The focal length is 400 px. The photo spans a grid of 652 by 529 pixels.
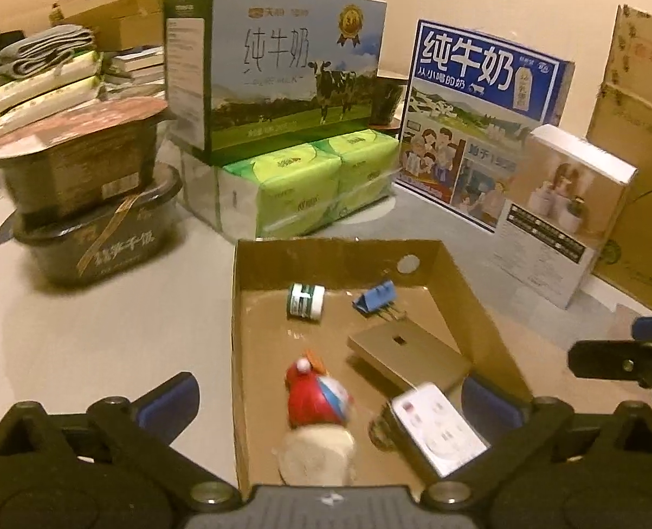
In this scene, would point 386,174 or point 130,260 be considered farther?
point 386,174

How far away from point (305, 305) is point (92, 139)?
25.4cm

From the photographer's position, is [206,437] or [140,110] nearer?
[206,437]

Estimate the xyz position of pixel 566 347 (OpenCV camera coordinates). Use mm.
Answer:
(267, 91, 385)

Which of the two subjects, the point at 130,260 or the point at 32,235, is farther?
the point at 130,260

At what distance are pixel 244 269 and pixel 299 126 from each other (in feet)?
0.675

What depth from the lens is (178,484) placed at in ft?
0.196

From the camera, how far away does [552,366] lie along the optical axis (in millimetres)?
363

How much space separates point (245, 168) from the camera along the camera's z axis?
1.415ft

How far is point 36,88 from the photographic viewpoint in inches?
27.01

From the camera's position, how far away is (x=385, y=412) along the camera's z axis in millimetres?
287

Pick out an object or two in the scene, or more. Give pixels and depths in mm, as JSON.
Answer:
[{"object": "milk carton", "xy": [283, 59], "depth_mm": 410}, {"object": "blue milk box", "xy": [483, 112], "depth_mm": 498}, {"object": "blue binder clip", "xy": [375, 298], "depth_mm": 390}, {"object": "white box", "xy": [563, 207], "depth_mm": 397}, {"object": "flat tan box", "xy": [408, 359], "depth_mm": 322}, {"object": "small white-and-green jar", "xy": [305, 301], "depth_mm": 366}]

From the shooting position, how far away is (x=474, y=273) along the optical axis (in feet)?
1.568

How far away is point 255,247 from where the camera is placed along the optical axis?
375 millimetres

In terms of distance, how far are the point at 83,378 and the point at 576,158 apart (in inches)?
20.98

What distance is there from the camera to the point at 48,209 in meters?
0.323

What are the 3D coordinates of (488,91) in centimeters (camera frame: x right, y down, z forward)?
(21.8, -23.6, 47.9)

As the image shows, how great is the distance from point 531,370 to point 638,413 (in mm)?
322
